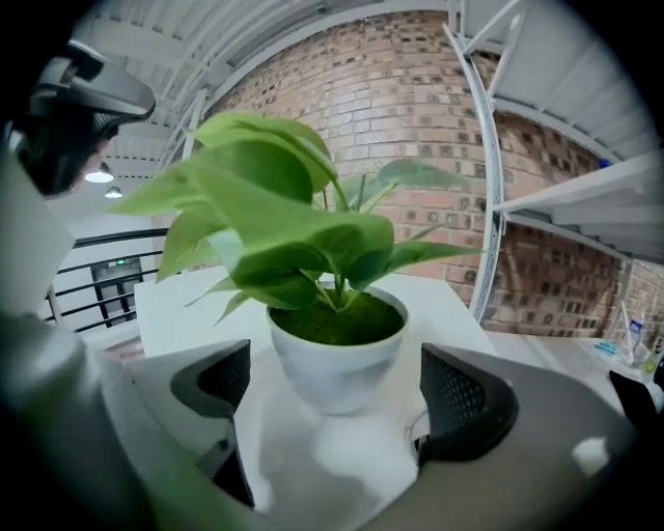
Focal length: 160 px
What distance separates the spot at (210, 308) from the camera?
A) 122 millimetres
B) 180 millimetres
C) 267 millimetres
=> C
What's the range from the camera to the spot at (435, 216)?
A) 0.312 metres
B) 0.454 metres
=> B
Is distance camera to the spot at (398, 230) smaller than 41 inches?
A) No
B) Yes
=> B
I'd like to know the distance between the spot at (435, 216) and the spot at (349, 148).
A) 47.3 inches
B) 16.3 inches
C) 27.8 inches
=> B
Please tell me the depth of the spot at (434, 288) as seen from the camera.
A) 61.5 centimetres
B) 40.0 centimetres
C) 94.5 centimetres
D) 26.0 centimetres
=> B
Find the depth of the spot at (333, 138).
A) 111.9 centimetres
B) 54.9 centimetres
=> B
